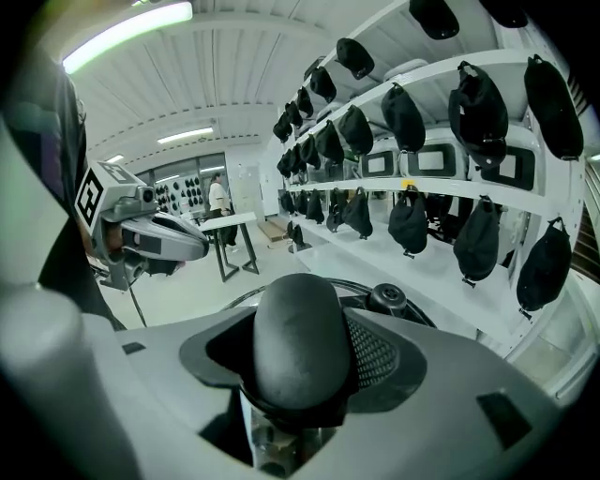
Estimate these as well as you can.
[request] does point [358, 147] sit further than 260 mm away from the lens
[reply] yes
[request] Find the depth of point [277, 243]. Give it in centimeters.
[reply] about 280 cm
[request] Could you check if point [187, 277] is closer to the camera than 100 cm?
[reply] no
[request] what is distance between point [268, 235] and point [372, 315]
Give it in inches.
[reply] about 120 in
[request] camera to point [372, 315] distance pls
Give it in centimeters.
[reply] about 8 cm
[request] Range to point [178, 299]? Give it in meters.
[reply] about 1.41 m
